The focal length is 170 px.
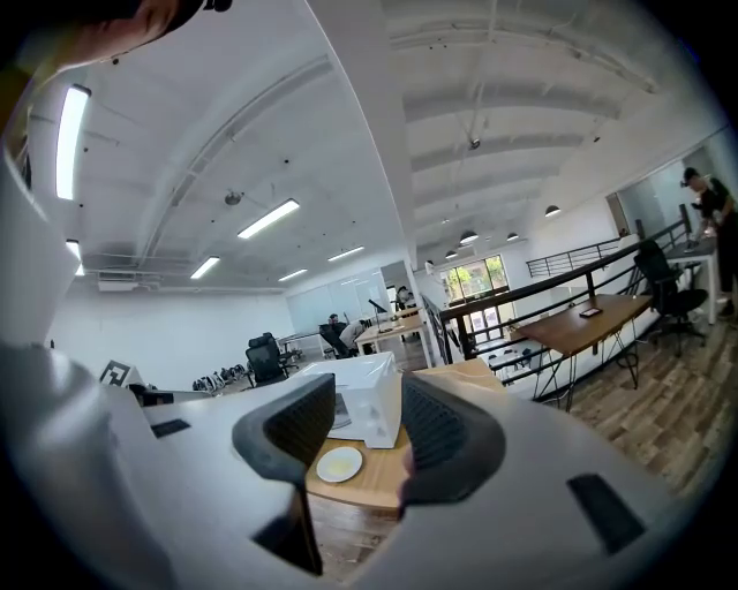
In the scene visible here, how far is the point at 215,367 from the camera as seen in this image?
3655 mm

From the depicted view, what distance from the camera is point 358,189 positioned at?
348.1 centimetres

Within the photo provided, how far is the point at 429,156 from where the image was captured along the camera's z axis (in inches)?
111.82

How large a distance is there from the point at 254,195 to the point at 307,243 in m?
2.810

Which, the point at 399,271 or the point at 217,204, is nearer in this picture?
the point at 217,204

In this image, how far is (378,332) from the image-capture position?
8.388ft

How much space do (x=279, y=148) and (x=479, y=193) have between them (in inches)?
195.06

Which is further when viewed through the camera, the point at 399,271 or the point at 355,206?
the point at 399,271

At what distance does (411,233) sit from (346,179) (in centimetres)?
171.3

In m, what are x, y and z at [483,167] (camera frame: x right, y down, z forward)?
(2.684, -2.942, 3.165)

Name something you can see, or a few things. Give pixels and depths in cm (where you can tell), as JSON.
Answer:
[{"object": "plate", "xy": [338, 463]}, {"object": "microwave", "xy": [363, 403], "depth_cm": 46.9}]

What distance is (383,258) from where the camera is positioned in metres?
5.904

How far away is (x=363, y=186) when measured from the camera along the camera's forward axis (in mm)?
3404

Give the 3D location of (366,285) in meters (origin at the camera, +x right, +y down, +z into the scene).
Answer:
(-0.141, -0.234, 6.066)

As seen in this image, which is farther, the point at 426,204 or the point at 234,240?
the point at 426,204

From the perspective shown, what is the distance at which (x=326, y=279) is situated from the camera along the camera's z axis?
6.347 m

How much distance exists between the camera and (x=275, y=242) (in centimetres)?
459.4

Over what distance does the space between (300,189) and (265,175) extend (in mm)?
746
